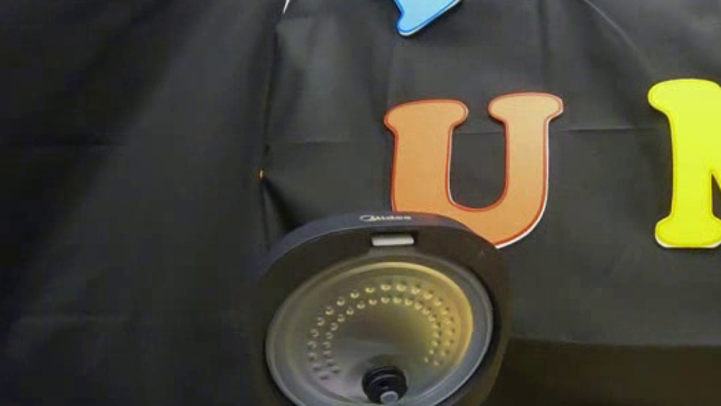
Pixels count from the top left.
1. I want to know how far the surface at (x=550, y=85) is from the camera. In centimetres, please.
64.0
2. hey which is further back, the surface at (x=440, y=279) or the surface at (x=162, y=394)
surface at (x=162, y=394)
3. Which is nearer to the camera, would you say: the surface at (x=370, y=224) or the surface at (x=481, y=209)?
surface at (x=370, y=224)
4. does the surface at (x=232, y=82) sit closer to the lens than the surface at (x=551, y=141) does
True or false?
false
